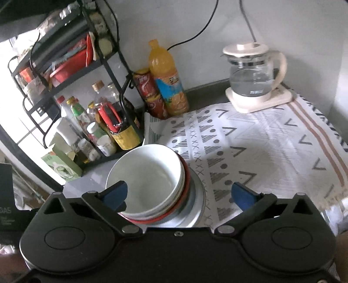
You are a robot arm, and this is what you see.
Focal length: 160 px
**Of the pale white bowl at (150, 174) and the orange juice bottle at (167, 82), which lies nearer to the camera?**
the pale white bowl

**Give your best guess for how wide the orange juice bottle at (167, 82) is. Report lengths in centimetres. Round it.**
around 8 cm

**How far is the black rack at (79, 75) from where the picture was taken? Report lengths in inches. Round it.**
around 14 in

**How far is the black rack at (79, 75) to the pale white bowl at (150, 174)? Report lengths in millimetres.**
around 324 mm

